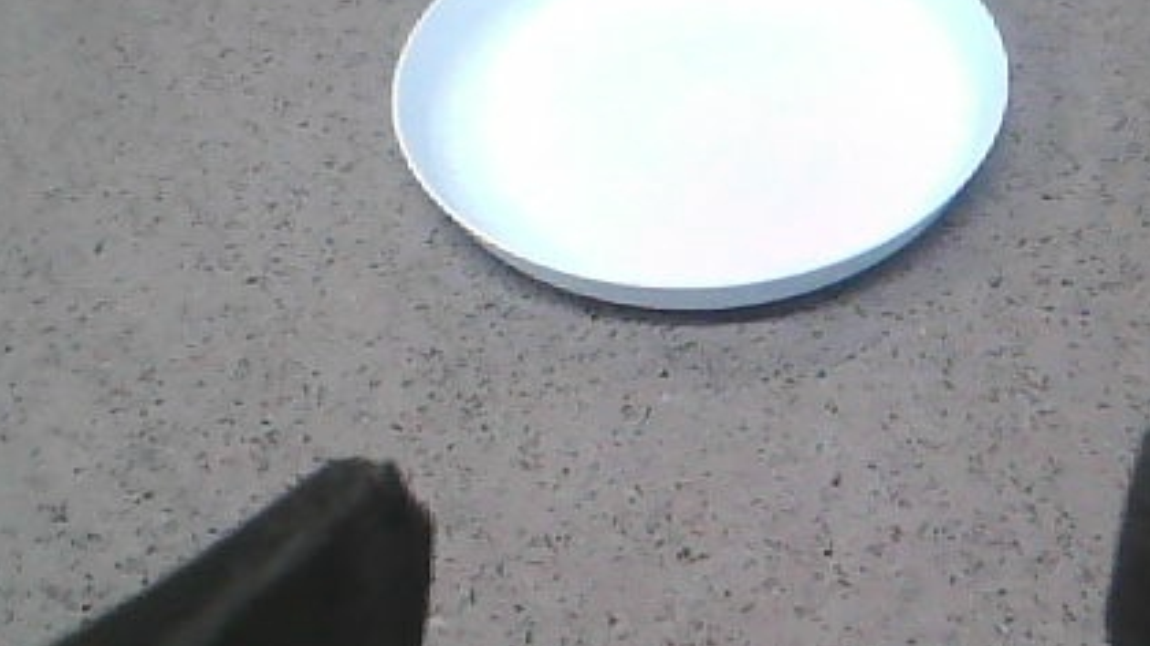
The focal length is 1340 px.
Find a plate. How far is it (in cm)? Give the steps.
Pixel: (691, 102)
Edge pixels: (395, 102), (1006, 102)
Apparent size = 1006 - 395 = 611 px
Actual size ≈ 18.0 cm
Distance = focal length × actual size / apparent size = 1340 × 18.0 / 611 = 39.5 cm
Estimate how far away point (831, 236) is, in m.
0.38
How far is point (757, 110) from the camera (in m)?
0.42
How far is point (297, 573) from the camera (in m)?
0.09
